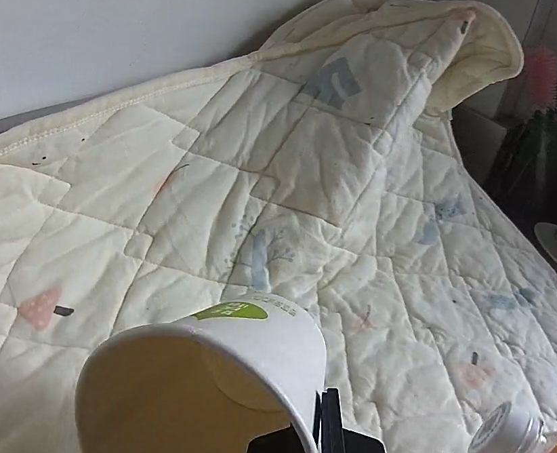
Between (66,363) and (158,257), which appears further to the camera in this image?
(158,257)

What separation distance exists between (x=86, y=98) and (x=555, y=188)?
72.4cm

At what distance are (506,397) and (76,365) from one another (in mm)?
280

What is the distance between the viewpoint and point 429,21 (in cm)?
31.0

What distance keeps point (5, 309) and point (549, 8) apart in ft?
3.04

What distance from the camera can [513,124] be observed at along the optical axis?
598mm

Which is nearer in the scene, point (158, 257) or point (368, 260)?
point (158, 257)

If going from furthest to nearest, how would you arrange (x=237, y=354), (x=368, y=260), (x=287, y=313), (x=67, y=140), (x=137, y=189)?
(x=368, y=260)
(x=137, y=189)
(x=67, y=140)
(x=287, y=313)
(x=237, y=354)

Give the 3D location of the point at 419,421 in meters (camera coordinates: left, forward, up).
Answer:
(-0.083, 0.219, -0.114)

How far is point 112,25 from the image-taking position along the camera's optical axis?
0.23 metres

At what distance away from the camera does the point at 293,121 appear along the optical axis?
311 mm

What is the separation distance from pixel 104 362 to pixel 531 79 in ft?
2.27

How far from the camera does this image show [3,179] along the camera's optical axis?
18.4 cm

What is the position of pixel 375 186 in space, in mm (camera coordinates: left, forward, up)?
(-75, 321, 32)

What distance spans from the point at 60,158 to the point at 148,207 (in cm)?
7.5

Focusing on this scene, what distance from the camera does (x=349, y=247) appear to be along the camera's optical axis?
0.34 m

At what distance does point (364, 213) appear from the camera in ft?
1.11

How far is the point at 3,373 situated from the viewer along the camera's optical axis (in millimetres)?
180

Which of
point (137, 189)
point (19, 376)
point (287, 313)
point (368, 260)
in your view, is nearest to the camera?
point (287, 313)

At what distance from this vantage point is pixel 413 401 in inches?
9.09

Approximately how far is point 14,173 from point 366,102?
24.4 centimetres

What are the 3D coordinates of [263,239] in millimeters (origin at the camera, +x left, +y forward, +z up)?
(11, 297, -9)
